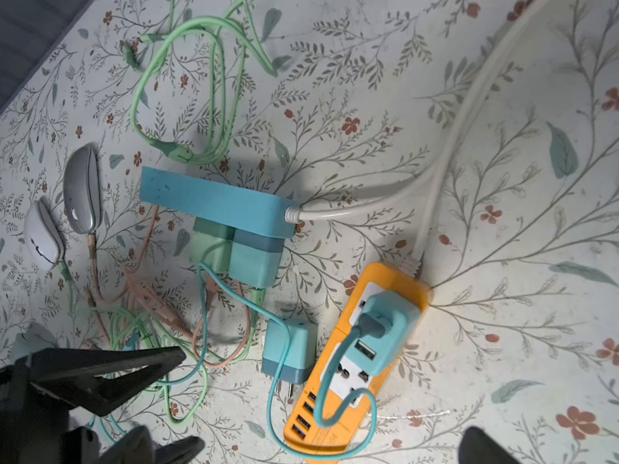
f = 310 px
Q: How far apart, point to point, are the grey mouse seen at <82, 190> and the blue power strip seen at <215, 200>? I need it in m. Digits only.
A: 0.260
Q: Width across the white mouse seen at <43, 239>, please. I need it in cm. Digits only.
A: 4.8
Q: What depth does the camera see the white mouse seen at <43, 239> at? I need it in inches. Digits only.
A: 17.6
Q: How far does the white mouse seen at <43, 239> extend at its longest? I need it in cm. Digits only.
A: 10.1
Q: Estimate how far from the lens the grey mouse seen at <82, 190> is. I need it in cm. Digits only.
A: 40.0
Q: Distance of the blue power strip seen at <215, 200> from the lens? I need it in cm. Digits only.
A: 25.9
